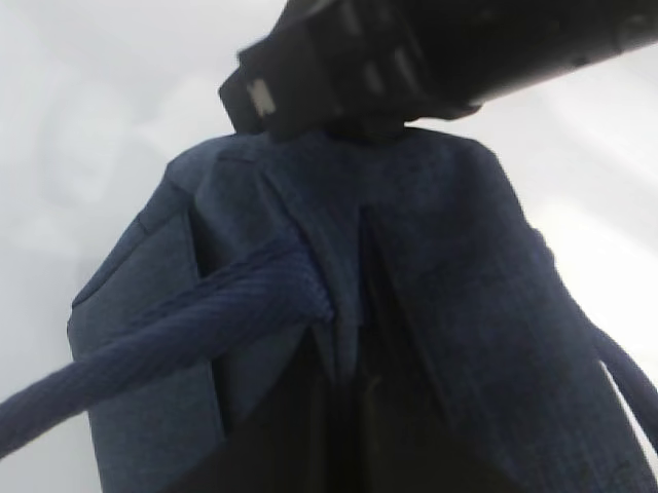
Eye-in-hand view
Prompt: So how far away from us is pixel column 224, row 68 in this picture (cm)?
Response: around 34cm

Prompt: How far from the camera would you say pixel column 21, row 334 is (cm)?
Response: around 26cm

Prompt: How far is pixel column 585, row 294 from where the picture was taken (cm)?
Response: around 35cm

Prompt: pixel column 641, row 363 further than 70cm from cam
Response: nope

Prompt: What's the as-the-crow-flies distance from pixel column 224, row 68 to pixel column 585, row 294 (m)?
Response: around 0.29m

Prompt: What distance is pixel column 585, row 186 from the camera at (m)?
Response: around 0.38m

